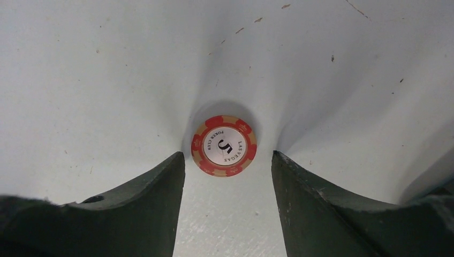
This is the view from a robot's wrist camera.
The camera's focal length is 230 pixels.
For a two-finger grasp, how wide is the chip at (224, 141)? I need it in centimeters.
4.1
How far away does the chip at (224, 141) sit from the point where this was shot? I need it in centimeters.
14.3
